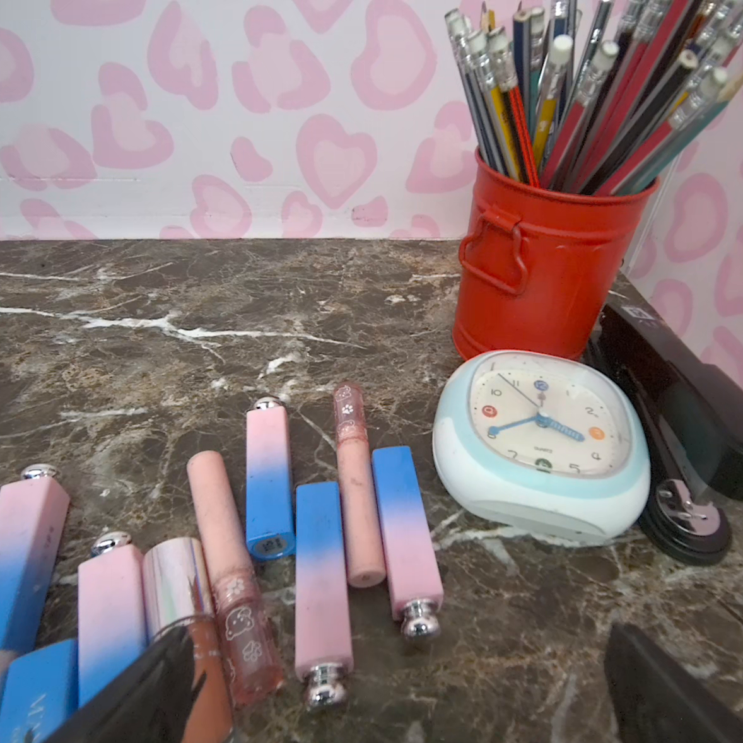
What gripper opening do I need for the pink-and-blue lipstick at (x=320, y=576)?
0.019 m.
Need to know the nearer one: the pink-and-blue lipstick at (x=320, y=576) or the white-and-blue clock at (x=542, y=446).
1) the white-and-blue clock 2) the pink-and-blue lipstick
2
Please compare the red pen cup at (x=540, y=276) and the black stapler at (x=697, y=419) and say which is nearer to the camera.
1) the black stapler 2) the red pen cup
1
